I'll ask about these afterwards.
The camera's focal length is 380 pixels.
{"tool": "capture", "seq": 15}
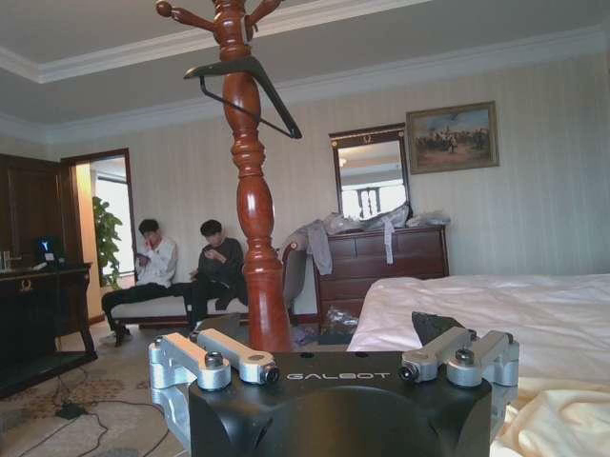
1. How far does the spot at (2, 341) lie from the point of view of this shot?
about 2.79 meters
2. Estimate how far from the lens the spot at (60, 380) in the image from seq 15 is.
about 2.71 meters
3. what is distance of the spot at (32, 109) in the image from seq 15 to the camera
about 3.97 meters
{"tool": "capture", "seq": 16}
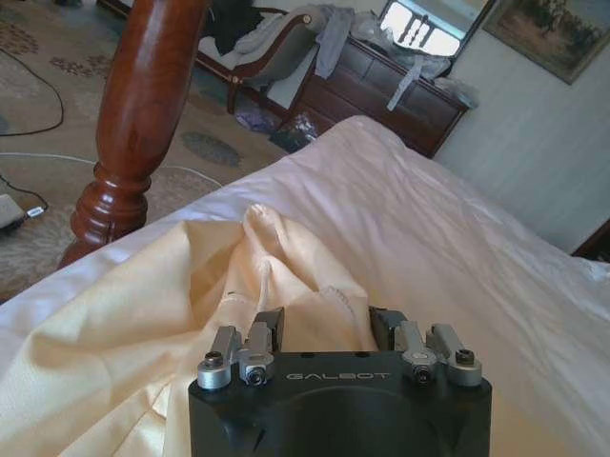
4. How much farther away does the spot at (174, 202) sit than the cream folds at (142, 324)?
about 1.36 meters
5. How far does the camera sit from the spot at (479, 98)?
about 3.07 meters
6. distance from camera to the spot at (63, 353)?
about 0.17 meters
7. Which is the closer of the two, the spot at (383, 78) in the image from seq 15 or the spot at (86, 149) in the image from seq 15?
the spot at (383, 78) in the image from seq 15
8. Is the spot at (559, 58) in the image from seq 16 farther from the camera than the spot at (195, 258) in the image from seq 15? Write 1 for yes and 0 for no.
0
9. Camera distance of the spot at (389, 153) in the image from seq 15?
about 3.71 meters
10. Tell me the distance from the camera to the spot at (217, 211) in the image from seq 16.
about 0.43 meters
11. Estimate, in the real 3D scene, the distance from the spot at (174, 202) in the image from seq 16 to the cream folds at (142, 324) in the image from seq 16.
about 1.45 meters
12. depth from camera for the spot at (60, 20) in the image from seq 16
about 2.60 meters
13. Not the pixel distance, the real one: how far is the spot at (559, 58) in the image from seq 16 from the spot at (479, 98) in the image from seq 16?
about 0.59 meters
